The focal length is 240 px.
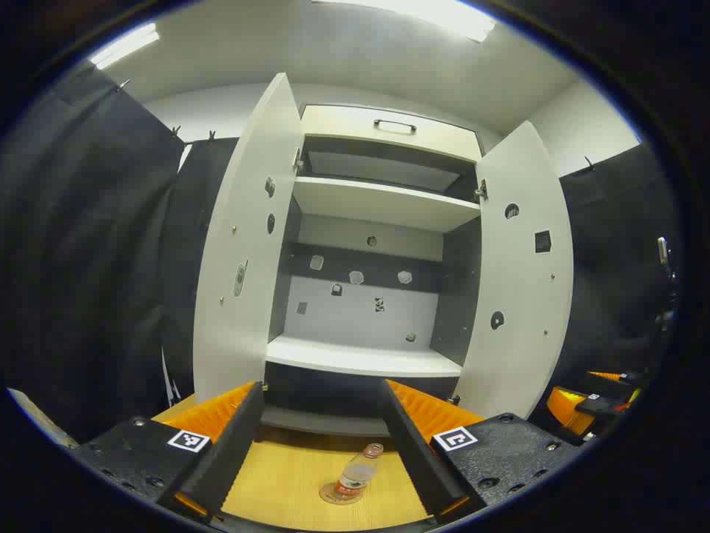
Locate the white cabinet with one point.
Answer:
(368, 200)

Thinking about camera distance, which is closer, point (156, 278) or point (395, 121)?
point (395, 121)

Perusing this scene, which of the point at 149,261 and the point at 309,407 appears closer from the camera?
the point at 309,407

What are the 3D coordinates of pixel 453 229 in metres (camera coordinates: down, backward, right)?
(-0.135, -0.725, 0.328)

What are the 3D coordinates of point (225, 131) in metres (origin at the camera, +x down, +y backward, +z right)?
(-0.940, -1.047, -0.743)

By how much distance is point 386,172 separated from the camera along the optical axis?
722mm

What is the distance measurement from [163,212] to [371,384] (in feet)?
3.96

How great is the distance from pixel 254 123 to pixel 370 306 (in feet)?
2.13

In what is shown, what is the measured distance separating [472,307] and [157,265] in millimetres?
1196

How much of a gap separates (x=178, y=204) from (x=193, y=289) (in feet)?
1.60

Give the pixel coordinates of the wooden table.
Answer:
(294, 474)

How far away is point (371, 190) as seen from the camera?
21.39 inches

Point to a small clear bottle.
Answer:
[356,474]

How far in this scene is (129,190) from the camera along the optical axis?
1.893 ft

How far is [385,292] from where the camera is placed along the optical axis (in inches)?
29.91

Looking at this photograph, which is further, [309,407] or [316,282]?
[316,282]

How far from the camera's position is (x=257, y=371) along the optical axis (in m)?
0.39

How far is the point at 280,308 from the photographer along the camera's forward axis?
2.091ft

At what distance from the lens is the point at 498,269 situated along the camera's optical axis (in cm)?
43.9

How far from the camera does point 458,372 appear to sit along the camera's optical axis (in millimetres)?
471
